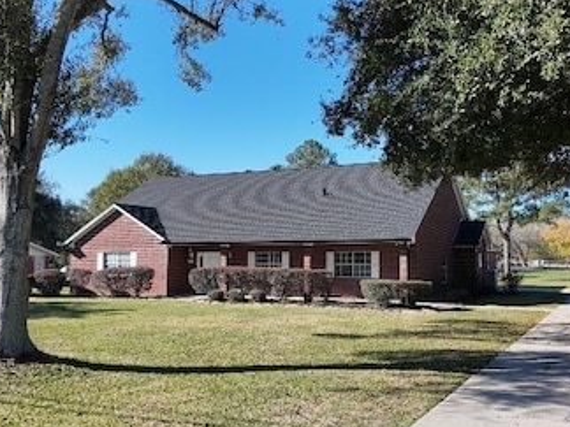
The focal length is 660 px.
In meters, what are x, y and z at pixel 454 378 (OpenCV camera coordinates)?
(2.28, 2.23, 8.84)

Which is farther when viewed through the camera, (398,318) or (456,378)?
(398,318)

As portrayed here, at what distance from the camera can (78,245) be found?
1191 inches

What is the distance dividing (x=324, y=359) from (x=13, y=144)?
565 centimetres

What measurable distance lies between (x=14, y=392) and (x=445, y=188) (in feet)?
77.4

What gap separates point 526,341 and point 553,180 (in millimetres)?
5813

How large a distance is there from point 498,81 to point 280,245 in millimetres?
18509

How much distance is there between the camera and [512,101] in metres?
8.82

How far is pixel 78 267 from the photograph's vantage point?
29.8 metres

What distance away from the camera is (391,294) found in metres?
21.4

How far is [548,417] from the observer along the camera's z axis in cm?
674

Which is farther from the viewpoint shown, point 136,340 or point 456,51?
point 136,340

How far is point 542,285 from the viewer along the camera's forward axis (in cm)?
4100

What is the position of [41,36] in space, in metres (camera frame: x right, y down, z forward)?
(-3.52, -2.57, 9.62)

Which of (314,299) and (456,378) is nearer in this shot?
(456,378)

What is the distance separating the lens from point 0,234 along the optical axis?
9063mm

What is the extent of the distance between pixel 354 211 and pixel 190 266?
7.64 metres

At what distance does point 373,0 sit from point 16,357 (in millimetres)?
7573

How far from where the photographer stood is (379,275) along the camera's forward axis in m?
24.5

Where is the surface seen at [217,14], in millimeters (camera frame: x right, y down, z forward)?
(-1247, -3654, 12267)

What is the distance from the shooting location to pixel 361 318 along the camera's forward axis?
693 inches

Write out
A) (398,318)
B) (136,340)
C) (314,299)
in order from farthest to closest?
1. (314,299)
2. (398,318)
3. (136,340)

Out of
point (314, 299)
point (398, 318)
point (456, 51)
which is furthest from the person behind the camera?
point (314, 299)
